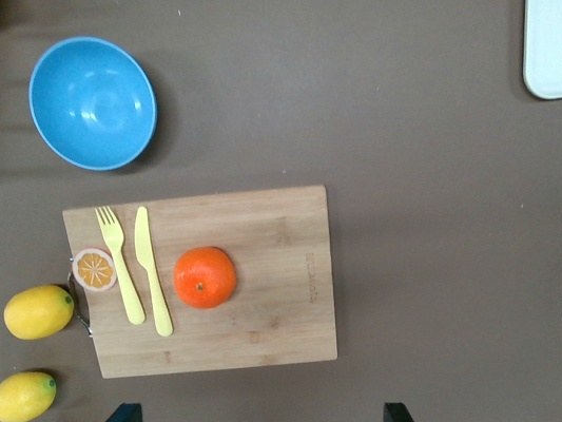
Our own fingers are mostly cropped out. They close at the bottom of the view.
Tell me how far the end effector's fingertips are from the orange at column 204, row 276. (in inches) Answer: The orange at column 204, row 276 is 12.7 in away.
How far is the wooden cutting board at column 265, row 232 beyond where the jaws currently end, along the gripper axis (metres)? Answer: 0.359 m forward.
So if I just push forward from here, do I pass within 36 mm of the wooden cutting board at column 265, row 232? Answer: No.
